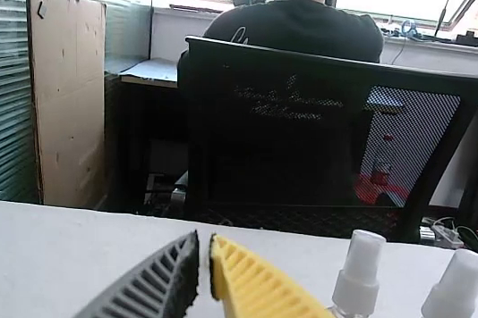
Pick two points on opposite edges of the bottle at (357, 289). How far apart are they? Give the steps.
Actual size ≈ 2.2 cm
Edge pixels: (335, 288), (377, 291)
Size in pixels = √((377 − 335)² + (291 − 288)²) = 42 px
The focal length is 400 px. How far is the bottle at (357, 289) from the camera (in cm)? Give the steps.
Distance = focal length × actual size ÷ size in pixels = 400 × 2.2 ÷ 42 = 21.0 cm
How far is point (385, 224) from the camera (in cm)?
76.8
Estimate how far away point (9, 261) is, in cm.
40.7
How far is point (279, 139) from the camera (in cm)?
68.5
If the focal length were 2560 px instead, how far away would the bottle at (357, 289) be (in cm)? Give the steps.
Distance = focal length × actual size ÷ size in pixels = 2560 × 2.2 ÷ 42 = 134.1 cm
